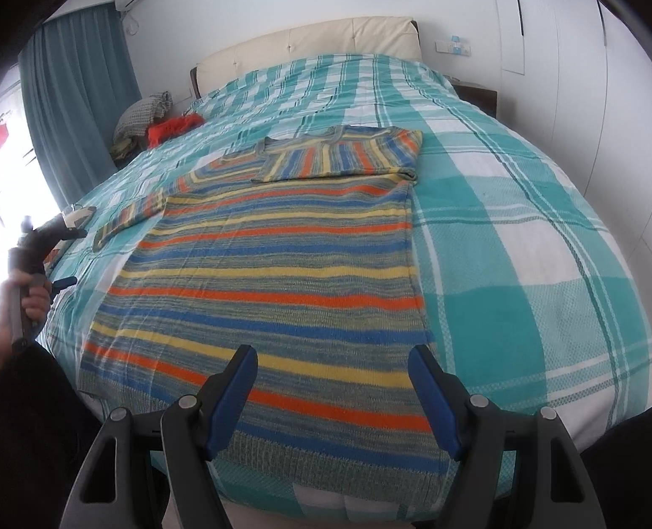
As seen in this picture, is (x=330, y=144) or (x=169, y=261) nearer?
(x=169, y=261)

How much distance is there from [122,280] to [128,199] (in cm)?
39.5

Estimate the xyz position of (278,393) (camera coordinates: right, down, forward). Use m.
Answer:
(-0.031, 0.082, 0.148)

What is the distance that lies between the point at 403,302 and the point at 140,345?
0.761 ft

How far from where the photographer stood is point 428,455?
111 mm

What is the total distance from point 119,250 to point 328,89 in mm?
1114

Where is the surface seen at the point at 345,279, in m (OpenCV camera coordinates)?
(0.015, 0.011, 0.198)

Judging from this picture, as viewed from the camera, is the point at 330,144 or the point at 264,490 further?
the point at 330,144

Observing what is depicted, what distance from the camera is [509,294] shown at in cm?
16.4

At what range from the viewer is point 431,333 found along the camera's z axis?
0.514 feet

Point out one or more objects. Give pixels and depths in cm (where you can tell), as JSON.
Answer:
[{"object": "striped knit sweater", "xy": [268, 282], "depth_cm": 21.1}, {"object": "cream headboard", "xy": [310, 42]}]

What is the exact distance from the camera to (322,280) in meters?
0.202

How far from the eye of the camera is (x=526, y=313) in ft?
0.490

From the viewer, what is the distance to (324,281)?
201mm

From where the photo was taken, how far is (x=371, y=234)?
9.11 inches

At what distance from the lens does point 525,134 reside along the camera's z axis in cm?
110.8

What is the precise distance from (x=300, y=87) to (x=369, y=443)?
150.2 centimetres
